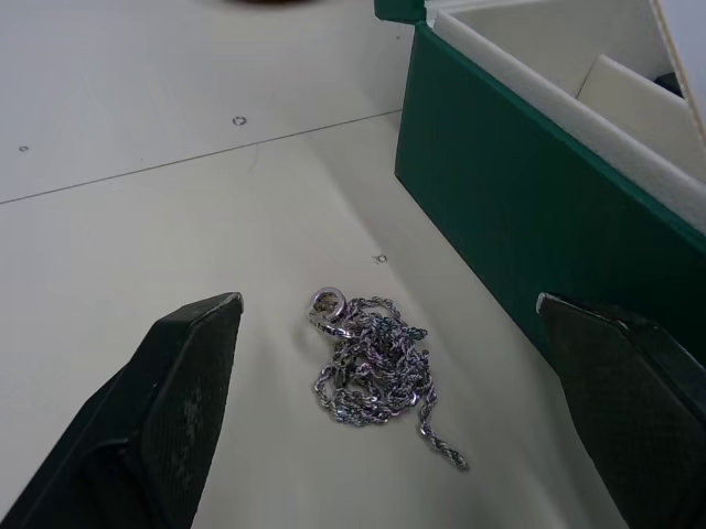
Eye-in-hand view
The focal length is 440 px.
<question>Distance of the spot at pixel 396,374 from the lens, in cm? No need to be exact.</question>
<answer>12 centimeters</answer>
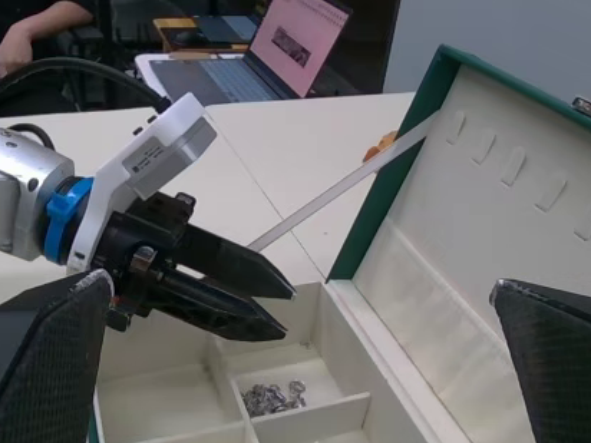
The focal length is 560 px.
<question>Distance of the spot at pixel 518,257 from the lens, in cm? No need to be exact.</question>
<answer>28 centimeters</answer>
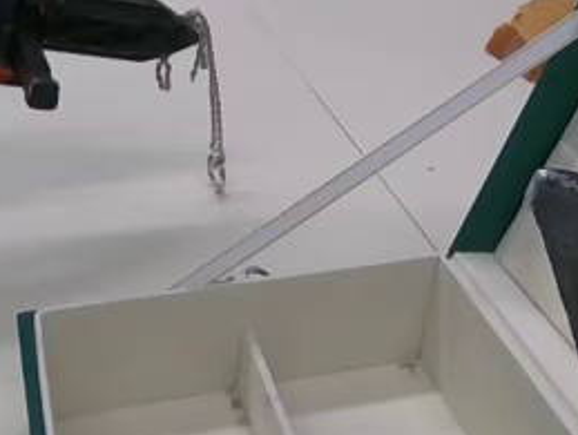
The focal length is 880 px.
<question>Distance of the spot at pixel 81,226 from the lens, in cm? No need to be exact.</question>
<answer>43 centimeters</answer>
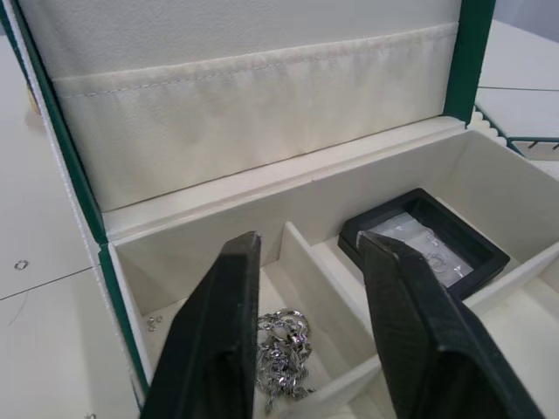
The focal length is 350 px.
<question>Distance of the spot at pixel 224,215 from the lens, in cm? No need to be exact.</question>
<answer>15 centimeters</answer>
